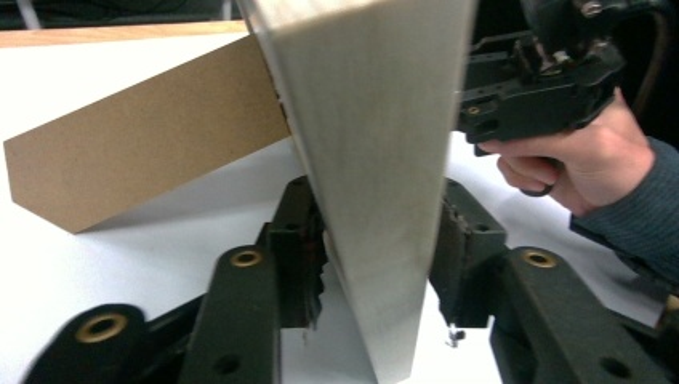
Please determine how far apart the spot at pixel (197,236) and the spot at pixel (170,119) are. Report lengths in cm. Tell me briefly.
~8.5 cm
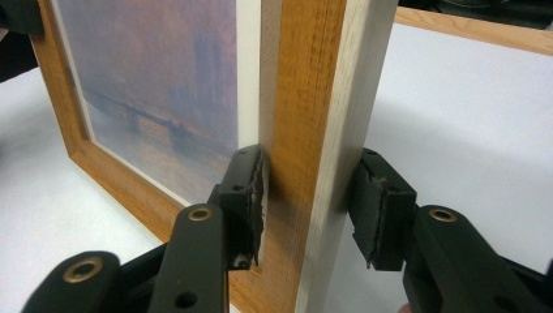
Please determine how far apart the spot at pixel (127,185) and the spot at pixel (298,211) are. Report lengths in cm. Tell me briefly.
~15.9 cm
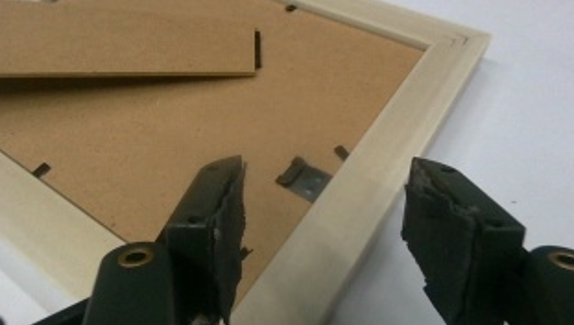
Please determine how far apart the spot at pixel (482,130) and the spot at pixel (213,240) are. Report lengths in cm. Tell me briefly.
~15.7 cm
